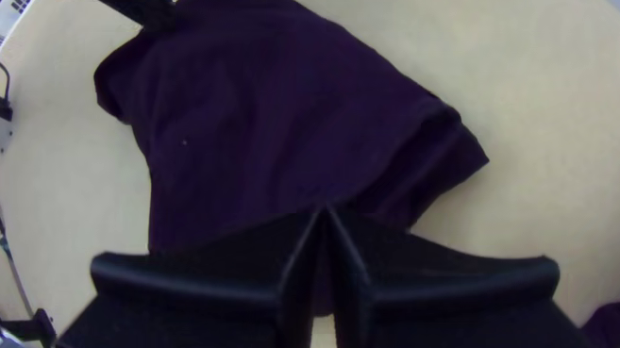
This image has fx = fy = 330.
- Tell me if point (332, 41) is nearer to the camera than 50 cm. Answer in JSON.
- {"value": true}
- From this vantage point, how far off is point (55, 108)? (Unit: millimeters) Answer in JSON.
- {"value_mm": 335}
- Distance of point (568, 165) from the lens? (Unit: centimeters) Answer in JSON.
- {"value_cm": 19}
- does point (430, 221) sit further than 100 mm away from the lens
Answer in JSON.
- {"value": true}
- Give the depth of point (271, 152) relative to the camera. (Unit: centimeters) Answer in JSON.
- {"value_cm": 23}
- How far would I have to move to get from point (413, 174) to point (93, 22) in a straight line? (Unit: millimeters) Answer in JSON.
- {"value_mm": 459}
